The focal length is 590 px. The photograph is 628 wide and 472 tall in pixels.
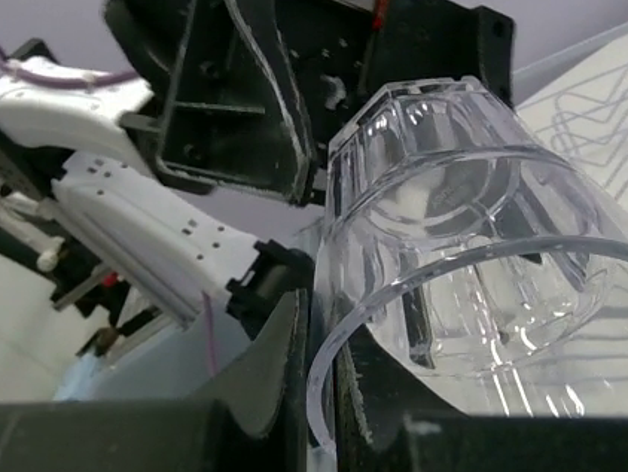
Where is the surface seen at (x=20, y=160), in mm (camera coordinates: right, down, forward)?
(-257, -66, 512)

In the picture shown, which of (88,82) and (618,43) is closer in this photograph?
(88,82)

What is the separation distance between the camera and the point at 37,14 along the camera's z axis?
68.6 centimetres

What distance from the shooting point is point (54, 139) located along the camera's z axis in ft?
1.56

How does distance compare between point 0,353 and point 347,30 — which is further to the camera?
point 0,353

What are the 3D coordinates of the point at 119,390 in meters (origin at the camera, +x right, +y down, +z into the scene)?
(-0.300, 0.239, 0.913)

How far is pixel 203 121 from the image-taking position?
0.21 metres

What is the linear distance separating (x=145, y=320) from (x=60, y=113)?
31.15 inches

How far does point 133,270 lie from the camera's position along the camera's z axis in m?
0.87

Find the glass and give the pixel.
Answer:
(506, 255)

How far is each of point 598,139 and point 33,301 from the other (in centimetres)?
302.7

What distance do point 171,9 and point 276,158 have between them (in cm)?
15.3

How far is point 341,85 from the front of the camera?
24.4cm

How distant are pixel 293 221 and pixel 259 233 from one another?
0.185 ft

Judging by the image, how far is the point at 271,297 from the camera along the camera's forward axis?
530mm

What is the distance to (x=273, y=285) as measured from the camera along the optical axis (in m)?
0.53

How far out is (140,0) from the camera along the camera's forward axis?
0.920 ft

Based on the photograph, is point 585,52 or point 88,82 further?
point 585,52
